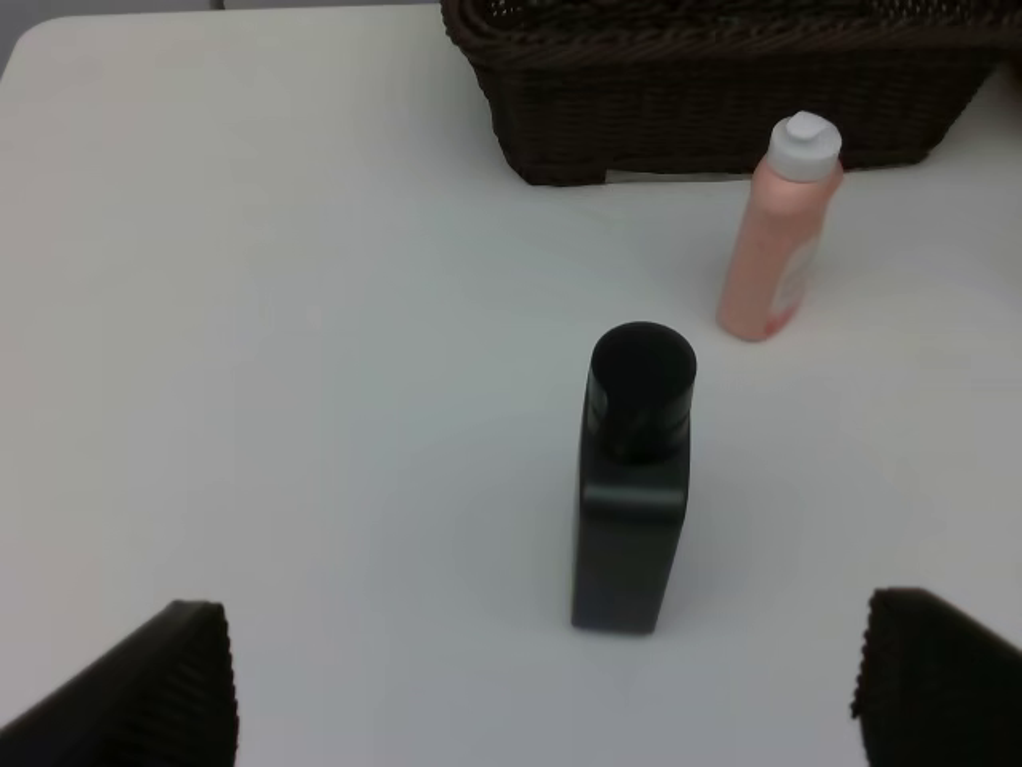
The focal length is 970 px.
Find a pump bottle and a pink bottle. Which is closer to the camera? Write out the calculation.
Pump bottle: at (634, 496), depth ~ 29.3 cm
Pink bottle: at (780, 232), depth ~ 40.3 cm
Comparison: 29.3 < 40.3
Answer: pump bottle
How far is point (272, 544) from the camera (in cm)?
40.1
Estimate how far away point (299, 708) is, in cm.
35.9
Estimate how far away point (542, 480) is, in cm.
42.1
